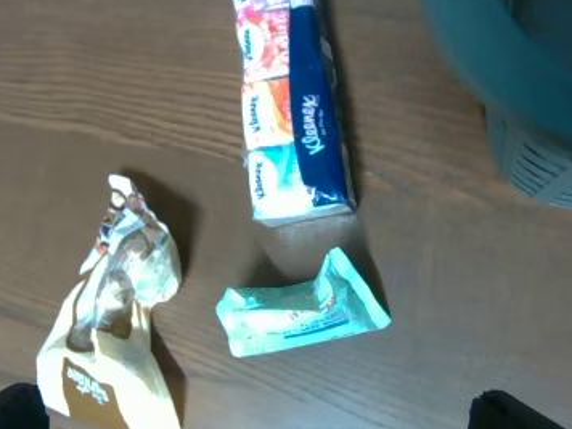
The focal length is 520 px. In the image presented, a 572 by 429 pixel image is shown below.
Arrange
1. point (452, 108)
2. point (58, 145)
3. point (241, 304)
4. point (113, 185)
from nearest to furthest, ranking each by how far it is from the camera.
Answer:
1. point (241, 304)
2. point (452, 108)
3. point (113, 185)
4. point (58, 145)

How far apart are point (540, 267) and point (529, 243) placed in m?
0.019

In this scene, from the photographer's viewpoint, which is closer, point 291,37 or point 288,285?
point 291,37

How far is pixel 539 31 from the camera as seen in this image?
38.8 cm

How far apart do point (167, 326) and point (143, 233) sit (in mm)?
89

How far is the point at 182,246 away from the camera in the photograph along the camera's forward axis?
1.519 feet

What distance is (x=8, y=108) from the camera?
54.1cm

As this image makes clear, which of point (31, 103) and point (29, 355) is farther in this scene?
point (31, 103)

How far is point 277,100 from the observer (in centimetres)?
39.8

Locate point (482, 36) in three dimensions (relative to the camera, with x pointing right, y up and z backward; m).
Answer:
(0.054, 0.049, -0.149)

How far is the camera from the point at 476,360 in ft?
1.275

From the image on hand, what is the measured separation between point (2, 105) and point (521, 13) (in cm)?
49.9

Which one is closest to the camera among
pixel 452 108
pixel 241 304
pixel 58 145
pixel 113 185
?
pixel 241 304

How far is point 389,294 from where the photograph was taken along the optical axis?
1.352 ft

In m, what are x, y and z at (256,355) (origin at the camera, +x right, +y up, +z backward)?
(-0.025, -0.118, -0.430)

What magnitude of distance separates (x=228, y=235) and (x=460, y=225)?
18.9cm

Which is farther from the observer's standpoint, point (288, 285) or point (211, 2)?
point (211, 2)

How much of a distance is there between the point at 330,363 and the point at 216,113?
0.241m

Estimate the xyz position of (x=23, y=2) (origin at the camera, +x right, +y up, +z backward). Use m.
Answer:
(-0.289, 0.233, -0.561)

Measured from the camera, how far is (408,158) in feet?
1.398

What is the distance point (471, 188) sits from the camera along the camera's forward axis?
410 millimetres

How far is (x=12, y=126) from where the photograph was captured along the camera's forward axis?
536mm

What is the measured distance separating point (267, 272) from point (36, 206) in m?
0.253
